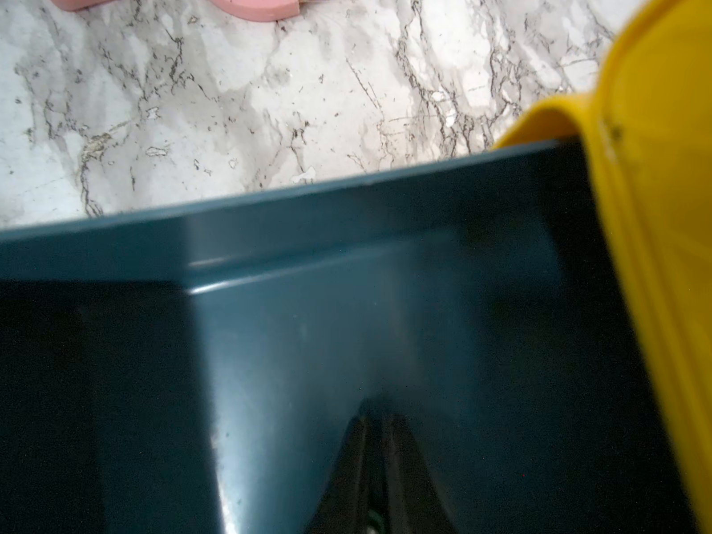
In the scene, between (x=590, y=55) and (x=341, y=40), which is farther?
(x=590, y=55)

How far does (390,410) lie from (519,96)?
0.762 feet

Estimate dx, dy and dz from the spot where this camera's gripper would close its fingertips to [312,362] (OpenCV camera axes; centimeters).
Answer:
(-1.9, -2.0, 0.6)

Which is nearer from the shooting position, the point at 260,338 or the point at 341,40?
the point at 260,338

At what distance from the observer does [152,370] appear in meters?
0.097

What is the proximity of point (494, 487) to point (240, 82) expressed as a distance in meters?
0.232

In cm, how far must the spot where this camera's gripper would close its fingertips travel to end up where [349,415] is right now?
0.9

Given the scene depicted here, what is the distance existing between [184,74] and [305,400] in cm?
19.5

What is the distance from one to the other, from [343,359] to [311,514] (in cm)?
4.4

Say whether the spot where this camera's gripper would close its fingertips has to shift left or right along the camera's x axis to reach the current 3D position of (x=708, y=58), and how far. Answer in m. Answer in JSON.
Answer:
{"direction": "right", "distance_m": 0.056}

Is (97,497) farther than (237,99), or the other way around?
(237,99)

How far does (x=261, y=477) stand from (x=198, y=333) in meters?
0.047

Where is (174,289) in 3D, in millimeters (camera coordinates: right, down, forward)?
(-59, 7, 99)

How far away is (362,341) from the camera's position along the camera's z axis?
0.339 ft

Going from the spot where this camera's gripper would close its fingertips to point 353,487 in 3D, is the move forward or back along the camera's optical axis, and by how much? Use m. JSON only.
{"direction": "back", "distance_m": 0.030}

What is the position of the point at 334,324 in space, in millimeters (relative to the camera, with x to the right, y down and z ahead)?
(-7, 18, 103)

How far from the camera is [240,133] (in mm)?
186

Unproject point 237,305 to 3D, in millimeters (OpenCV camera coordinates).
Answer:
(-39, 12, 102)

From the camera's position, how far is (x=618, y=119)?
5.7 centimetres

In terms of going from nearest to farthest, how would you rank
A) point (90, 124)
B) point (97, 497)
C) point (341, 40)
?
point (97, 497)
point (90, 124)
point (341, 40)

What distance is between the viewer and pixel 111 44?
18.3 cm

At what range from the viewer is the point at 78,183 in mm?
170

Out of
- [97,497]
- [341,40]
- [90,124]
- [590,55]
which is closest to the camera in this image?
[97,497]

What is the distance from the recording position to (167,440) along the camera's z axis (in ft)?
0.311

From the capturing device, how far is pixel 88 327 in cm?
9.7

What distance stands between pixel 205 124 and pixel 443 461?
203 mm

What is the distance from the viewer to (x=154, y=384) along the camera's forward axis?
9.7 centimetres
